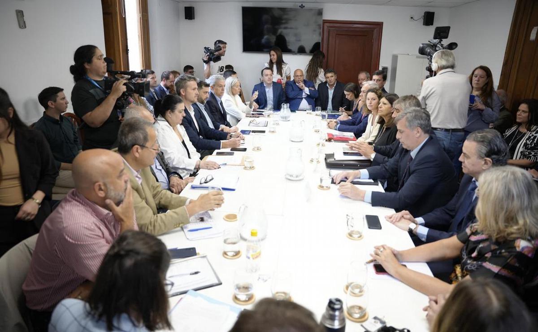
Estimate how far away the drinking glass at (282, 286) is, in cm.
142.0
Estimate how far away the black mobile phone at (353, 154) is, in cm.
353.7
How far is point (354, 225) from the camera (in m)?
1.932
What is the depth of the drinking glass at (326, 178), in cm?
258.2
